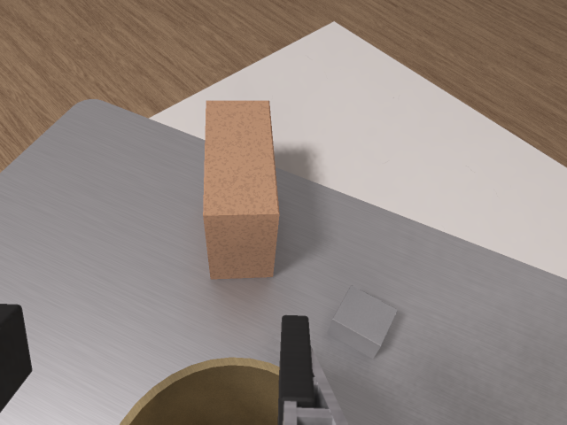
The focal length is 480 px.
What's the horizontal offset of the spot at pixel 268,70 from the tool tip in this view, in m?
right by 0.017
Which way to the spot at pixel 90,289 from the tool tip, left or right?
left
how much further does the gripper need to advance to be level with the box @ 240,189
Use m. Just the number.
0.148
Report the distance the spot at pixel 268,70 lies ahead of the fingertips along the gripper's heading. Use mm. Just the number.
354
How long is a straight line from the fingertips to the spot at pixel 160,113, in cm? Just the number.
30.6
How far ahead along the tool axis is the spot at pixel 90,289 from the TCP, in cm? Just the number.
16.2
